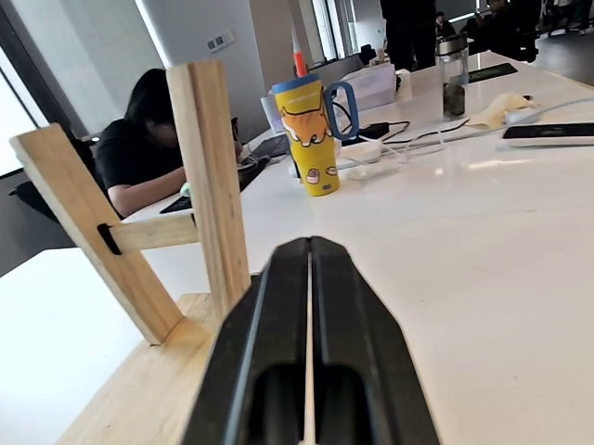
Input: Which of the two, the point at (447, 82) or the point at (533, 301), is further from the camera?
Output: The point at (447, 82) sits farther back.
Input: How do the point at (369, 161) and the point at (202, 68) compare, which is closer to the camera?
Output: I'd say the point at (202, 68).
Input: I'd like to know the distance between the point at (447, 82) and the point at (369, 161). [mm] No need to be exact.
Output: 291 millimetres
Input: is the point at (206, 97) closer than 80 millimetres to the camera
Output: no
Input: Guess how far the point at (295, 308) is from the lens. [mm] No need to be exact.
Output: Maybe 65 millimetres.
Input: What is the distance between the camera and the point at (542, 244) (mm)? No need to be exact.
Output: It's about 275 millimetres away.
